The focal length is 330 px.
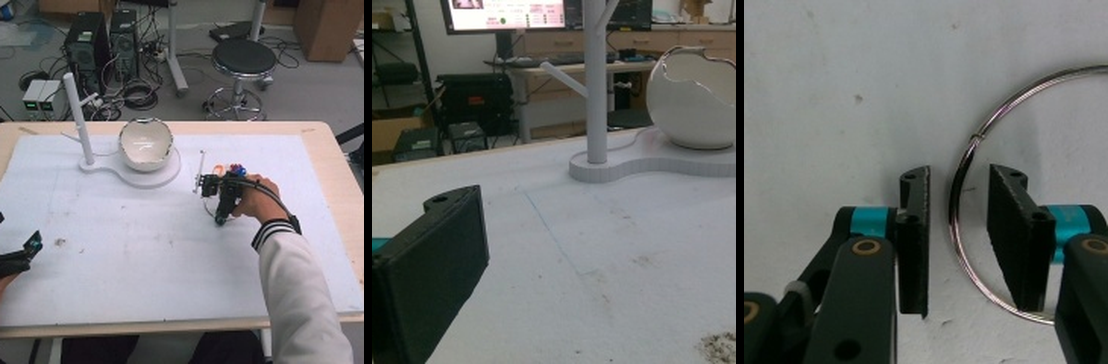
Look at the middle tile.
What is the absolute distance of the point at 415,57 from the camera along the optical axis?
2995 mm

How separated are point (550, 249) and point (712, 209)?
5.45 inches

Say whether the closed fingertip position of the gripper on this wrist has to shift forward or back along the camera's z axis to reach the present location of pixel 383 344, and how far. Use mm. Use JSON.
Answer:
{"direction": "back", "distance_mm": 50}

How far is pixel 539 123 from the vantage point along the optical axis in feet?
6.473

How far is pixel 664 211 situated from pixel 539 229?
0.336ft

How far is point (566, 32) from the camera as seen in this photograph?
2.399 meters

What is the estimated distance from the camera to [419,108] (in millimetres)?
2580

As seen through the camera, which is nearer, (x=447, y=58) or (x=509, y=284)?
(x=509, y=284)

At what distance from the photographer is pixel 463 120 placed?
2693 millimetres

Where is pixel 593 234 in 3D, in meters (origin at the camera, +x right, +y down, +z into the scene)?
(0.031, 0.039, 0.244)

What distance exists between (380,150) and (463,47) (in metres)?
1.207

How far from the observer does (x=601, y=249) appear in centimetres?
22.6

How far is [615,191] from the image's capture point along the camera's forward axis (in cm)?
30.5

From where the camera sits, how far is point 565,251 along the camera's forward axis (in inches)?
9.03

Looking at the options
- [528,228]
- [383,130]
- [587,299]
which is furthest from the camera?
[383,130]

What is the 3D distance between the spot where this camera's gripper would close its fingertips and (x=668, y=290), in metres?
0.099

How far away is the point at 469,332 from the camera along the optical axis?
0.574 feet

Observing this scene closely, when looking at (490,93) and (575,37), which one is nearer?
(575,37)

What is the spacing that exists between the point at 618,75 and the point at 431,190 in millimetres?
2101

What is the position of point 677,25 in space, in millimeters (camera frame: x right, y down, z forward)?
(998, -1276, 2531)

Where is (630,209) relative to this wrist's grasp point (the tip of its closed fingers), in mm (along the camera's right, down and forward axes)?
(36, 16, 161)

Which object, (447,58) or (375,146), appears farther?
(447,58)

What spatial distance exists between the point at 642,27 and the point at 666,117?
177.1 centimetres

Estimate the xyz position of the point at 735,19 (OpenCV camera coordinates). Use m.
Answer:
(1.737, -1.579, 2.911)

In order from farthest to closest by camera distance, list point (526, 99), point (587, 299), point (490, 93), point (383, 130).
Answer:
point (490, 93), point (383, 130), point (526, 99), point (587, 299)

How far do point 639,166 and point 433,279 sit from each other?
0.297 m

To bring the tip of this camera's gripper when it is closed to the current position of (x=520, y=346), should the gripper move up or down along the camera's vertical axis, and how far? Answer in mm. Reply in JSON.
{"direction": "down", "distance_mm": 72}
